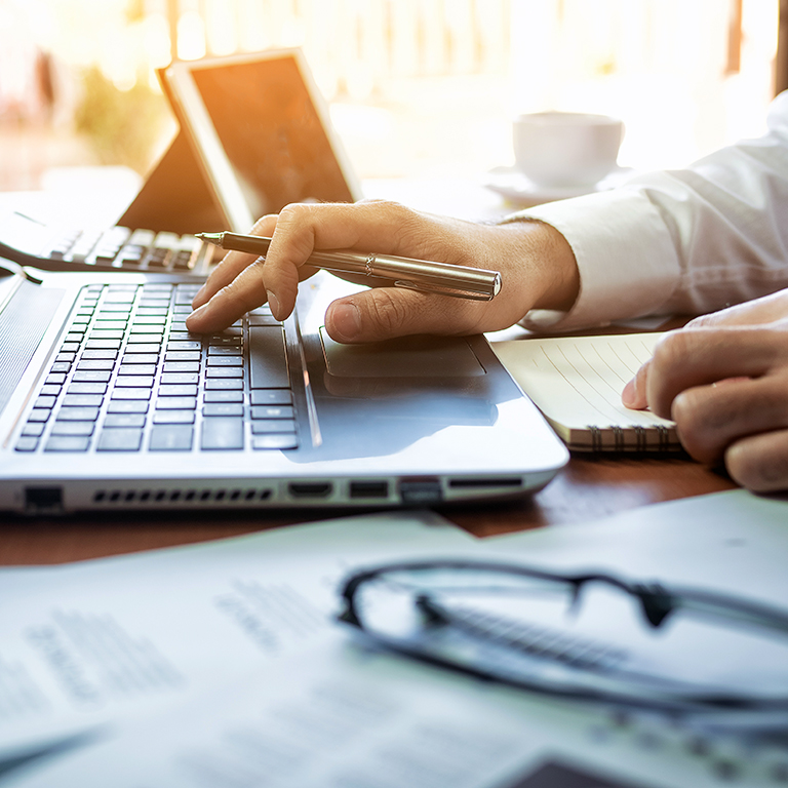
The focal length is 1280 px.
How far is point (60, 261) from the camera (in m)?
0.789
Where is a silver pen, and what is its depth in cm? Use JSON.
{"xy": [384, 269], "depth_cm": 63.0}
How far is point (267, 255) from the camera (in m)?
0.629
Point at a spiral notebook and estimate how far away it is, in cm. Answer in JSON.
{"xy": [589, 389], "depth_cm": 59.9}
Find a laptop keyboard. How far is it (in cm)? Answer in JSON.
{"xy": [161, 380], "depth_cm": 57.2}
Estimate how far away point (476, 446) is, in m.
0.515
